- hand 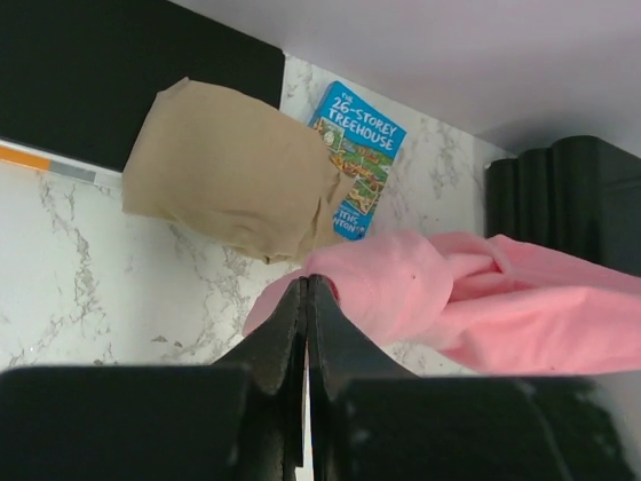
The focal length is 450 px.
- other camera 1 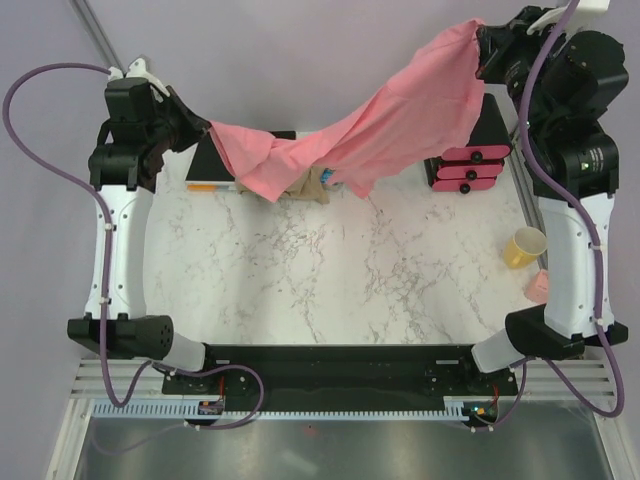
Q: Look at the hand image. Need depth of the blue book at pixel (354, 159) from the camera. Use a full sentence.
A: The blue book at pixel (354, 159) has a depth from the camera of 61.1 cm.
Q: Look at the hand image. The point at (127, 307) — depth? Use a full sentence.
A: The depth at the point at (127, 307) is 46.3 cm.
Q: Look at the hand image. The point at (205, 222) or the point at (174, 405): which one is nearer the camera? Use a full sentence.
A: Depth-wise, of the point at (205, 222) and the point at (174, 405), the nearer is the point at (174, 405).
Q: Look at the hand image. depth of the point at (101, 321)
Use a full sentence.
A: The point at (101, 321) has a depth from the camera of 44.9 cm.
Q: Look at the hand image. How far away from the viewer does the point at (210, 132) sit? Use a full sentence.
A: Relative to the camera, the point at (210, 132) sits at a depth of 46.7 cm.
